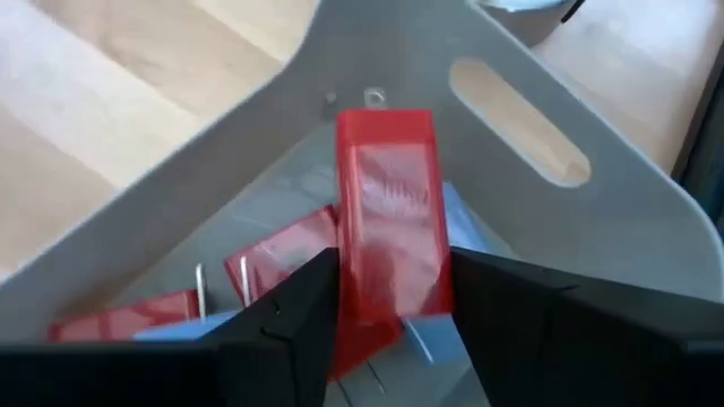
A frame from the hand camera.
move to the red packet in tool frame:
0.4 cm to the left, then 1.4 cm up, then 1.0 cm back
